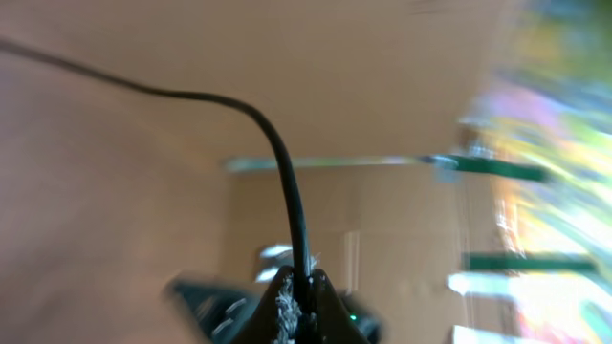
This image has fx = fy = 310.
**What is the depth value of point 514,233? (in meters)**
~0.820 meters

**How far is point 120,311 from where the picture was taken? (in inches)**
~25.8 inches

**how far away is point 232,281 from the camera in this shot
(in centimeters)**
~100.3 centimeters

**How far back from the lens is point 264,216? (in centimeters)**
~104.7 centimeters

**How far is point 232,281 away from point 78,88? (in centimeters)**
~68.8 centimeters

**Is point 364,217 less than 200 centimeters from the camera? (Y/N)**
Y

